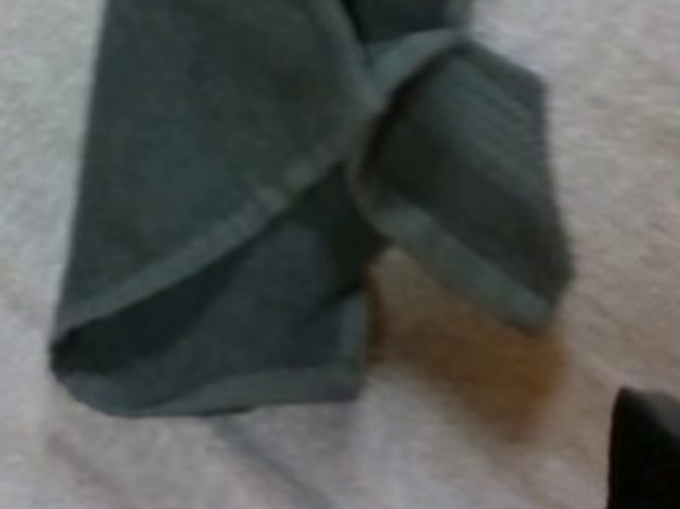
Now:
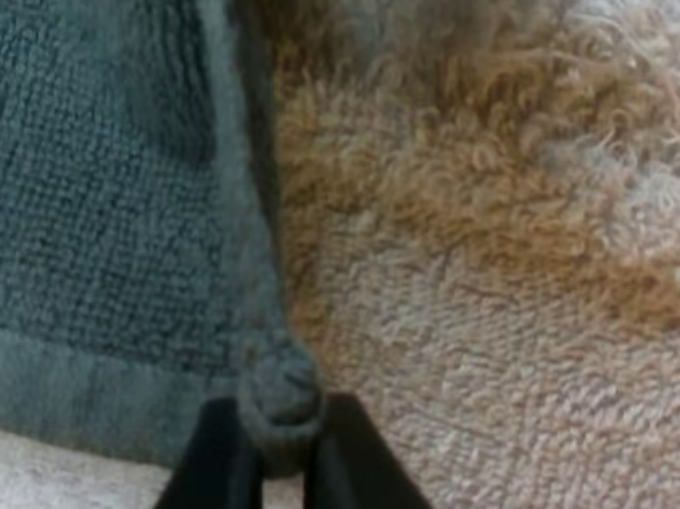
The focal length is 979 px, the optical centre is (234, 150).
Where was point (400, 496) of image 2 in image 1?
on the gripper
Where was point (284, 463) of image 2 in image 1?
on the gripper
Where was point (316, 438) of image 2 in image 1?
on the gripper
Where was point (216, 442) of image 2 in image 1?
on the gripper
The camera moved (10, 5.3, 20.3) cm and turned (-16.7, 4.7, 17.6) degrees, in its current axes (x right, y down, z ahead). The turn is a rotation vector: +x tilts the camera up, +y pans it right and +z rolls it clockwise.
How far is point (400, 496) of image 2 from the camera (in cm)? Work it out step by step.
Same point in image 1: it moves with the camera, so can't triangulate
Depth ~ 7.0 cm
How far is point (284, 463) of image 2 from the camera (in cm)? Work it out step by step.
Same point in image 1: it moves with the camera, so can't triangulate
Depth ~ 7.6 cm
